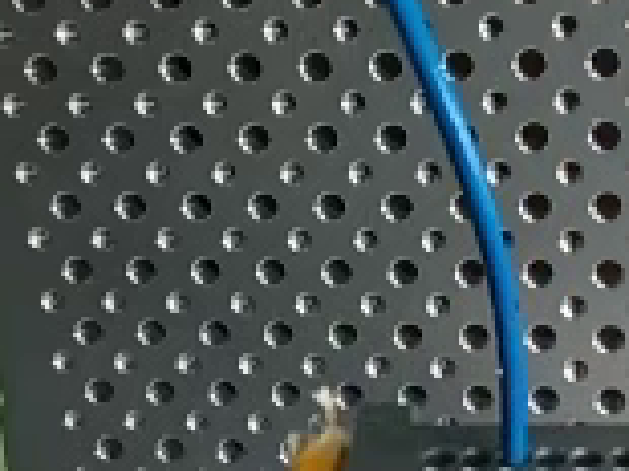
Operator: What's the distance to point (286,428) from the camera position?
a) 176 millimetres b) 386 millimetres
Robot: b
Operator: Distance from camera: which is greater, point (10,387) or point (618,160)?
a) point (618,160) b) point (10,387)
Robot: b
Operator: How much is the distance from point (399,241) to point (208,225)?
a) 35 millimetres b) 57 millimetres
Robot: b
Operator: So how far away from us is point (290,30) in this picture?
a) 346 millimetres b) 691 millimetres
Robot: a
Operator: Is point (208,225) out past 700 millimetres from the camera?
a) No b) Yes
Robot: a
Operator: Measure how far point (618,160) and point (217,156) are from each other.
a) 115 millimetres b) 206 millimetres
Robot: a
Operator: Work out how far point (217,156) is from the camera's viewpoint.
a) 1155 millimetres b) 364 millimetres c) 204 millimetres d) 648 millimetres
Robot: b
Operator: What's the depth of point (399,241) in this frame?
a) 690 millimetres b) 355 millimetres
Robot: b
